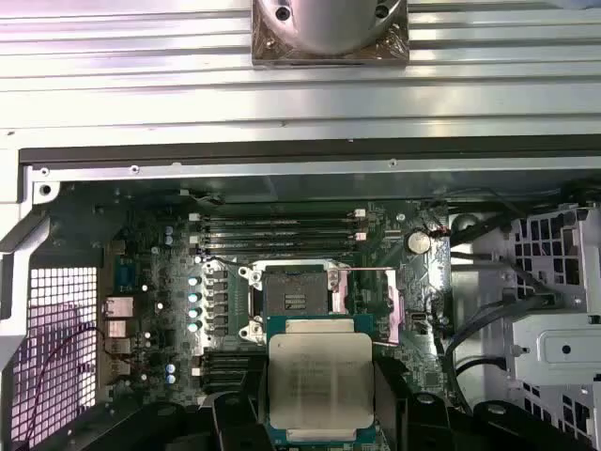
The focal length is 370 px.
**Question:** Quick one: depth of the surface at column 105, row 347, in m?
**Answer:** About 0.316 m

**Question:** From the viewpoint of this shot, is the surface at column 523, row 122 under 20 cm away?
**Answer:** No

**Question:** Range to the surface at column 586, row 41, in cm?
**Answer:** About 36.8 cm

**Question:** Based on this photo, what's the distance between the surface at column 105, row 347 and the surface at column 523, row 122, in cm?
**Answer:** About 44.0 cm

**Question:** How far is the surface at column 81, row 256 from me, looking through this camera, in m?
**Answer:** About 0.286 m

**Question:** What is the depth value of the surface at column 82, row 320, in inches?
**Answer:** About 11.3 in

